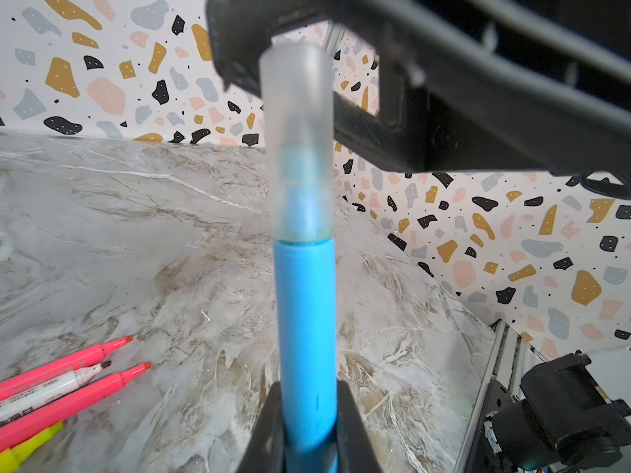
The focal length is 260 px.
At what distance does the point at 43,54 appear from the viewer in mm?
417

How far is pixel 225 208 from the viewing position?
1.607ft

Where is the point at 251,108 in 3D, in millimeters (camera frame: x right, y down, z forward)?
(-169, -313, 716)

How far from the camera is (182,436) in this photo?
226mm

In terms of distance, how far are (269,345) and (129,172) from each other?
1.212ft

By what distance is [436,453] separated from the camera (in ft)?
1.017

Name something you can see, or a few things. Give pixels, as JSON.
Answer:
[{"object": "translucent pen cap", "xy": [297, 135]}, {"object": "blue pen", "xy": [305, 328]}]

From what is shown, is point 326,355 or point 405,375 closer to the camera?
point 326,355

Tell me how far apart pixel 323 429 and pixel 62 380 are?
26.1 centimetres

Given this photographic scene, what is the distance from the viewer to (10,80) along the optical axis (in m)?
0.408

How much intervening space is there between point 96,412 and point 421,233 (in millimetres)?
678

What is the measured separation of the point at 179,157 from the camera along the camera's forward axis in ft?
1.817

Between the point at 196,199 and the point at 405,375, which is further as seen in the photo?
the point at 196,199

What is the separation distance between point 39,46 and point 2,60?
0.161ft

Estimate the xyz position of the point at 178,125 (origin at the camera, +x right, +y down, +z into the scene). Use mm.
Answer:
(-311, -233, 612)

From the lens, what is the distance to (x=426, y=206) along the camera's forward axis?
2.224ft

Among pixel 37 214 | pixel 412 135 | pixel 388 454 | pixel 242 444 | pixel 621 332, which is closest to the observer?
pixel 412 135

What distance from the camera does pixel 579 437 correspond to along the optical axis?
0.266 meters
